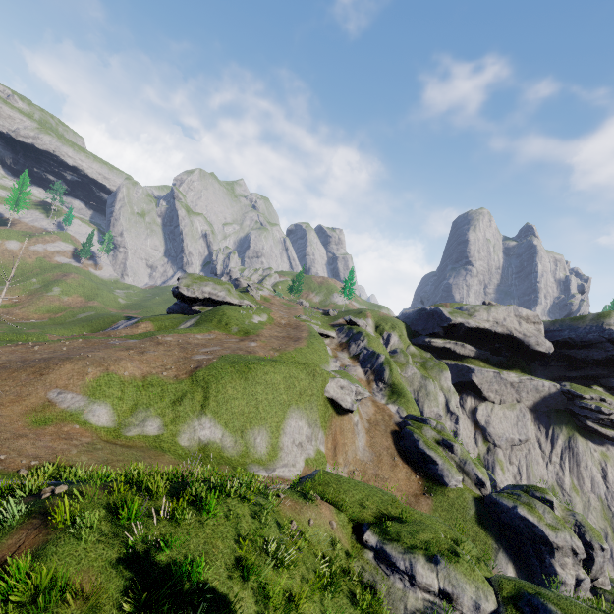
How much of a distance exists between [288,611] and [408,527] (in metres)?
7.99

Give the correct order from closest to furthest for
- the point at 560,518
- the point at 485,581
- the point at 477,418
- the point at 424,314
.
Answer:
the point at 485,581 < the point at 560,518 < the point at 477,418 < the point at 424,314

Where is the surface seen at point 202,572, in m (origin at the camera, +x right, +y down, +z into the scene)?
(-2.66, 6.79, 7.93)

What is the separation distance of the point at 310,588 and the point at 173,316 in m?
44.8

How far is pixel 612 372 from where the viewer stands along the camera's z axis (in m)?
56.6

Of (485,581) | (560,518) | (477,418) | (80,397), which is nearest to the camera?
(485,581)

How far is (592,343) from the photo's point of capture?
5704 centimetres

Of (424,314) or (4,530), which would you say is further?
(424,314)

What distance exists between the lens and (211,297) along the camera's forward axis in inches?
2015

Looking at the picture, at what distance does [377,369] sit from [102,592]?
123ft

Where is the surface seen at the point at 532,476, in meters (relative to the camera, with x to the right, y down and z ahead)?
(36.36, 27.52, 50.52)

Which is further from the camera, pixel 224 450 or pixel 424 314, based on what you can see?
pixel 424 314

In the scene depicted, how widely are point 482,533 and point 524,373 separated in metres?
46.8

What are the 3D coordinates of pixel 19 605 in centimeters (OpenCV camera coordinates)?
(-584, 607, 628)

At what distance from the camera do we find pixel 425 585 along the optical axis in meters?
12.1

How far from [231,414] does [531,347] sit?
58.7 meters

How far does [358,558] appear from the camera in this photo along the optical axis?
1298 centimetres

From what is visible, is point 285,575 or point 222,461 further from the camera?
point 222,461

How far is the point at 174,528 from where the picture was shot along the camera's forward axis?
28.6 ft

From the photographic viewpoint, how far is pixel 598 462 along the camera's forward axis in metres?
51.8

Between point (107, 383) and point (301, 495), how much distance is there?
1504cm

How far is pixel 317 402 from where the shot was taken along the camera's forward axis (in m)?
27.2

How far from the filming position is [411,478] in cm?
2684
